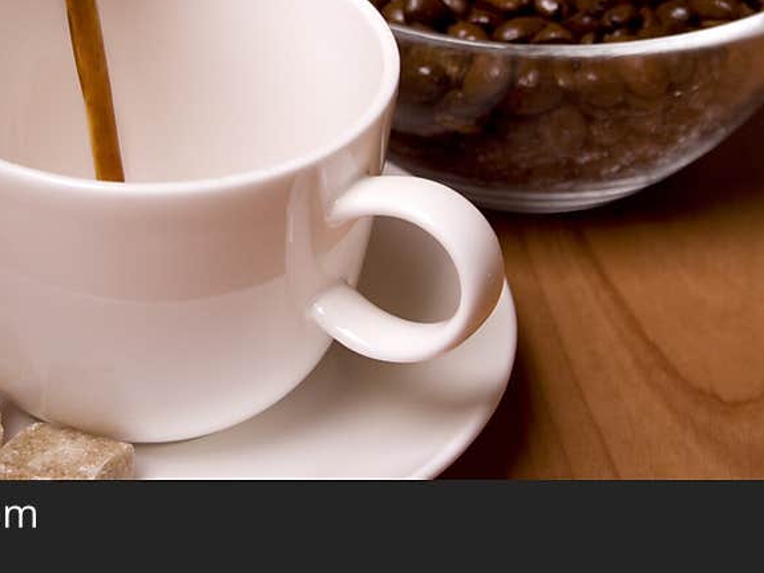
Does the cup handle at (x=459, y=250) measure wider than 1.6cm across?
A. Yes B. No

A. Yes

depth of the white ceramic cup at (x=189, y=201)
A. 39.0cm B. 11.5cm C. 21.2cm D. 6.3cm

A. 39.0cm

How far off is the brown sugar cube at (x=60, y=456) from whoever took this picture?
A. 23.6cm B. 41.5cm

B. 41.5cm

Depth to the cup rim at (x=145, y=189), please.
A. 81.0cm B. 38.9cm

B. 38.9cm

